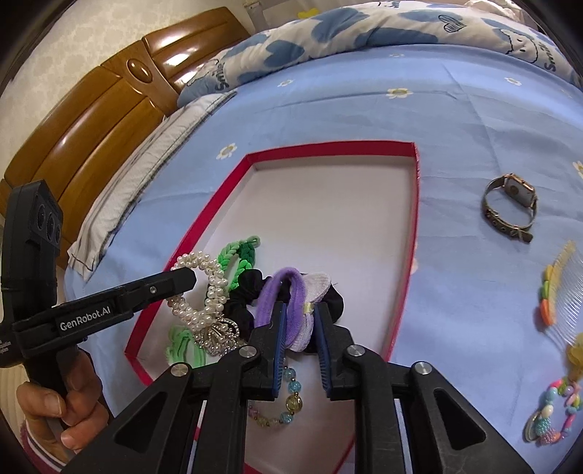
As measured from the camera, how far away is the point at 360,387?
0.061m

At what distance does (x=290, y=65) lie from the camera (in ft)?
1.929

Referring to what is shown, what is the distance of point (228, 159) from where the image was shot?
345 mm

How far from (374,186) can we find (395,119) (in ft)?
0.436

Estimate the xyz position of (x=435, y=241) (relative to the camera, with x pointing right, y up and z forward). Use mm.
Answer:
(104, 6, 145)

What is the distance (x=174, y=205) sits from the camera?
33.5 cm

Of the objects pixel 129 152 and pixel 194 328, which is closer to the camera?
pixel 194 328

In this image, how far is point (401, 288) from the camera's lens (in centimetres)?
13.1

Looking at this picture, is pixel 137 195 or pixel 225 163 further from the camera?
pixel 137 195

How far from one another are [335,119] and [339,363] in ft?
1.048

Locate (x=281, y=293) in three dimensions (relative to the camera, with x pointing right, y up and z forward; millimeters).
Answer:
(-9, -26, 136)

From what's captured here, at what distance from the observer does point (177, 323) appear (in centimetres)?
18.3

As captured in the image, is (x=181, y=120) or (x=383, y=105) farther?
(x=181, y=120)

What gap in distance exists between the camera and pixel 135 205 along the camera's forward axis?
0.455 metres

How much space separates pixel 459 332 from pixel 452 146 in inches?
7.66

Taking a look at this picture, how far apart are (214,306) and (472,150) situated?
0.957 feet

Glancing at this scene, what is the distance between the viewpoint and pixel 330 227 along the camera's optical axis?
18.9 centimetres

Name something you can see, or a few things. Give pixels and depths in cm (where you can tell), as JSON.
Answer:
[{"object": "grey striped pillow", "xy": [145, 171], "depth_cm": 47.9}, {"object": "blue-and-white quilt", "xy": [364, 26]}, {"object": "glossy wooden headboard", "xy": [91, 120]}]
